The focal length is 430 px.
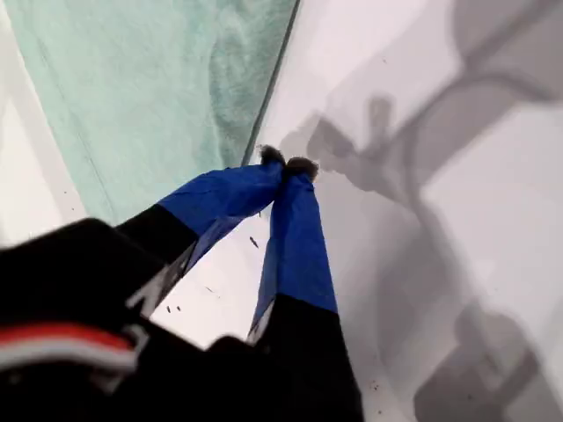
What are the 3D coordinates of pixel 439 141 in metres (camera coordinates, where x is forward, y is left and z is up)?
(0.160, -0.059, 0.025)

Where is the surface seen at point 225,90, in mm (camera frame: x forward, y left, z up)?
(202, 25, 57)

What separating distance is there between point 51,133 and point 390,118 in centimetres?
28.0

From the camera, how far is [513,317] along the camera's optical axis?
0.526ft

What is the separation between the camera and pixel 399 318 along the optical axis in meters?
0.19

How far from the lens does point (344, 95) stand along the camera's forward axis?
0.18 metres

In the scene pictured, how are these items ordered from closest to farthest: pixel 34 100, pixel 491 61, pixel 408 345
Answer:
pixel 491 61, pixel 408 345, pixel 34 100

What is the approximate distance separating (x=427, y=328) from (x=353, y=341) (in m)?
0.04

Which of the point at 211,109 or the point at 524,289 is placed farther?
the point at 211,109

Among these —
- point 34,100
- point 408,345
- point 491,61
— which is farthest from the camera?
point 34,100

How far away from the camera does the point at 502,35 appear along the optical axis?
140 mm

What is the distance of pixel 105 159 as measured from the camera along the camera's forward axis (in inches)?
11.38

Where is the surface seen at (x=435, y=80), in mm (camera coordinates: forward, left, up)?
(155, -56, 47)

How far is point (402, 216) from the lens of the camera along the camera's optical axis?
0.576 ft

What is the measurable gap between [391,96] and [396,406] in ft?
0.45

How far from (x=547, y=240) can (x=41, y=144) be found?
0.36 metres

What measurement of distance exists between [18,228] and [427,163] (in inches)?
16.04

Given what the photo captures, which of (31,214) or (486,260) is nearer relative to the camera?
(486,260)

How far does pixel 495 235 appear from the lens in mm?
157

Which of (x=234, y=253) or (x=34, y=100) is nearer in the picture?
(x=234, y=253)

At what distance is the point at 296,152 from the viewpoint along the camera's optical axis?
0.646 feet

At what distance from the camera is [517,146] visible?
0.478 feet

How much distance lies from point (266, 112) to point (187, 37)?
0.06 m
